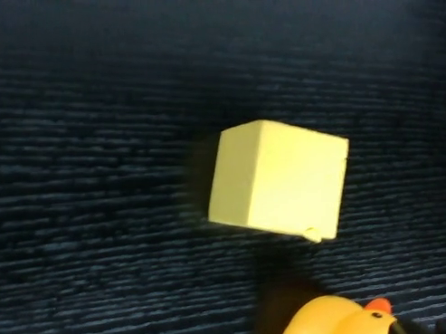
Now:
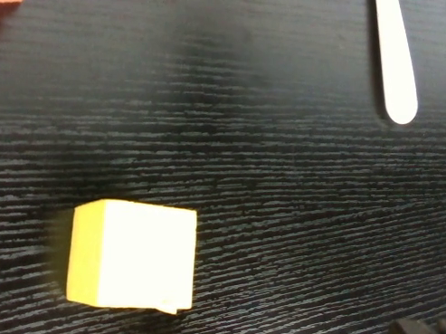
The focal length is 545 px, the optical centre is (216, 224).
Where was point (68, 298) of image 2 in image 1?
[210, 219]
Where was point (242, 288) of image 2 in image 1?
[376, 229]
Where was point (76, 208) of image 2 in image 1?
[223, 131]
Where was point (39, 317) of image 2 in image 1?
[182, 235]
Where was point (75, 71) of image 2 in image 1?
out of view
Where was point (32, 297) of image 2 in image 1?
[177, 215]
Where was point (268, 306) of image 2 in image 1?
[401, 250]
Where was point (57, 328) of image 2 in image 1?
[198, 247]
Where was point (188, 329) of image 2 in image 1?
[319, 265]
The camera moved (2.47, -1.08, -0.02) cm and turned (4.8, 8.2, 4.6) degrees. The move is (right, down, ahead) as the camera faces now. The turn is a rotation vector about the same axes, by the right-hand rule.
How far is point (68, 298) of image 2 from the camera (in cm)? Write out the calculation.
Match in image 1: (210, 219)
Lens distortion: small
With the camera's turn undone = (210, 219) rotated by (-4.8, -8.2, -4.6) degrees = (133, 269)
Disparity in x = 133 - 68 = 65 px
Pixels from centre = 133 - 216 = -83 px
Depth = (focal length * move right - pixels from centre * move ahead) / disparity = (545 * 2.47 - (-83) * (-0.02)) / 65 = (1346.15 - 1.66) / 65 = 1344.49 / 65 = 20.7 cm
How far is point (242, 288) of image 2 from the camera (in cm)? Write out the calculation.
Match in image 1: (376, 229)
Lens distortion: small
With the camera's turn undone = (376, 229) rotated by (-4.8, -8.2, -4.6) degrees = (296, 265)
Disparity in x = 296 - 242 = 54 px
Pixels from centre = 296 - 216 = 80 px
Depth = (focal length * move right - pixels from centre * move ahead) / disparity = (545 * 2.47 - 80 * (-0.02)) / 54 = (1346.15 - (-1.6)) / 54 = 1347.75 / 54 = 25.0 cm
